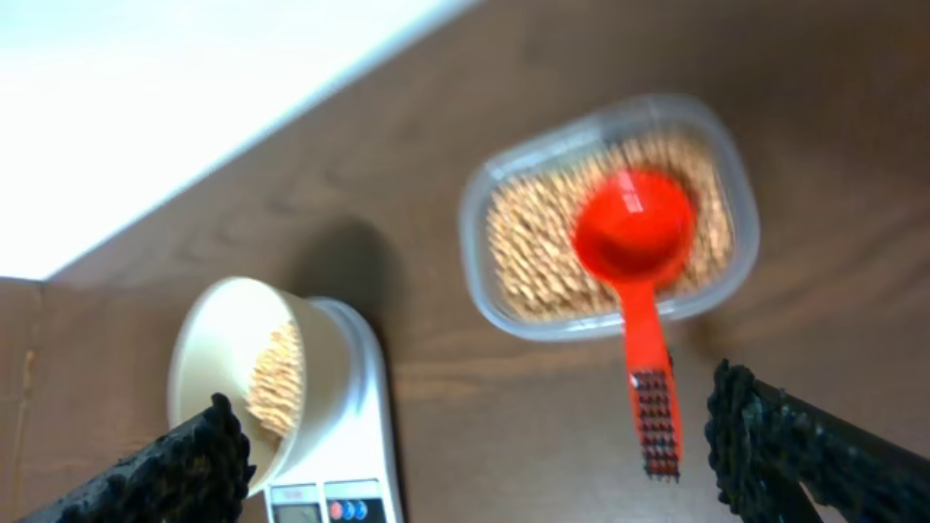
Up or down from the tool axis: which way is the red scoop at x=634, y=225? down
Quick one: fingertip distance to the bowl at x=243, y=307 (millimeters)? 367
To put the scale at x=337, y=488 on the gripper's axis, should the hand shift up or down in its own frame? down
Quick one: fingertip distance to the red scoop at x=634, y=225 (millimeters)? 205
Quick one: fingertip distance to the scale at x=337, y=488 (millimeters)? 359
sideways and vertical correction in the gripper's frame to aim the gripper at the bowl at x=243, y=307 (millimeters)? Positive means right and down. [-191, 137]
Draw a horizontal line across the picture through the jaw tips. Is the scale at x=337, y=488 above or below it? below
